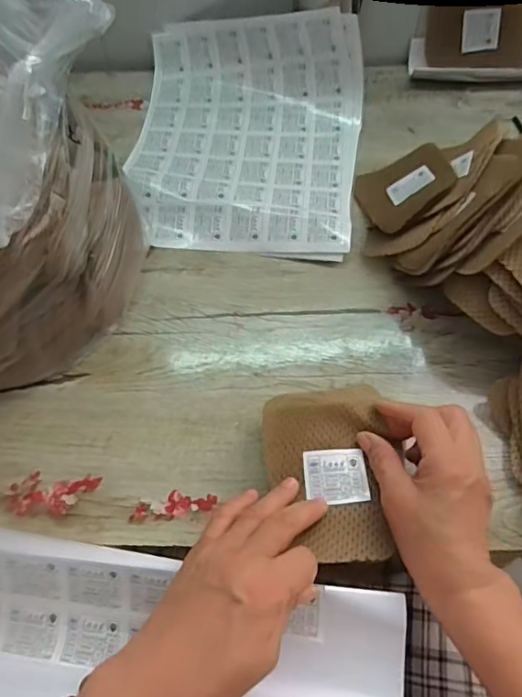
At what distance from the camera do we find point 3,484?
0.44 m

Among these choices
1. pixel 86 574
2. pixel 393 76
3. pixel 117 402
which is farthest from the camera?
pixel 393 76

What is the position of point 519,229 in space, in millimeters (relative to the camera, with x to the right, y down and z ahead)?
(206, -95, 431)

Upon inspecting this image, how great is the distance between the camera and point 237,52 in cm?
67.4

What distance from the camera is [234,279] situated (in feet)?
1.78

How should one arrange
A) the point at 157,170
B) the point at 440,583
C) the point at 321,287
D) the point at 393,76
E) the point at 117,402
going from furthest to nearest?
the point at 393,76 > the point at 157,170 > the point at 321,287 > the point at 117,402 > the point at 440,583

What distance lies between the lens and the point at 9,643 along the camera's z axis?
0.38 metres

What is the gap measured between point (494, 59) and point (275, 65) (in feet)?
0.90

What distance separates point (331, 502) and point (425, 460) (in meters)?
0.07

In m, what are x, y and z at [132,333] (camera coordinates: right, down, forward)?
(-0.121, -0.014, 0.507)

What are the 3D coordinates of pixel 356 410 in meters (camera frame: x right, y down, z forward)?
(0.073, 0.048, 0.414)

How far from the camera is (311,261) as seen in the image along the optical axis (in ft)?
1.79

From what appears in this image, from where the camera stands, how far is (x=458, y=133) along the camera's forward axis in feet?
2.10

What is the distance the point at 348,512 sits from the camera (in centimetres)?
37.7

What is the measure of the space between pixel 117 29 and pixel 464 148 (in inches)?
18.83

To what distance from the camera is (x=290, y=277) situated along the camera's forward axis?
21.32 inches

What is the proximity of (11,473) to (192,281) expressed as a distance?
0.24 metres

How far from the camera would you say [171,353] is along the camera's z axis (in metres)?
0.49

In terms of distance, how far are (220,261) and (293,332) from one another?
115mm

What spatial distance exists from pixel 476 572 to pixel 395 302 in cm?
26.9

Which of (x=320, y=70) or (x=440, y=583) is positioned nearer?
(x=440, y=583)

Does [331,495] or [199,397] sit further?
[199,397]

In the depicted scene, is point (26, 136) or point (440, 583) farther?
point (440, 583)
